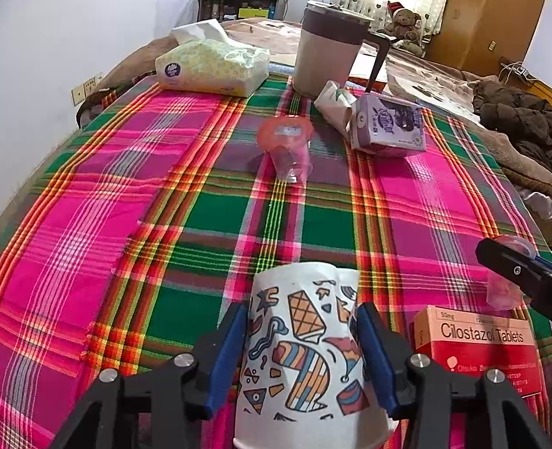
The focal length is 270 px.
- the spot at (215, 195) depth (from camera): 18.4 centimetres.
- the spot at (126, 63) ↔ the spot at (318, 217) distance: 67.5 centimetres.
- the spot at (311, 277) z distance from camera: 10.3 centimetres.
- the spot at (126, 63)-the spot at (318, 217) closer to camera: The spot at (318, 217).
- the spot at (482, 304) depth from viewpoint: 14.6 centimetres.
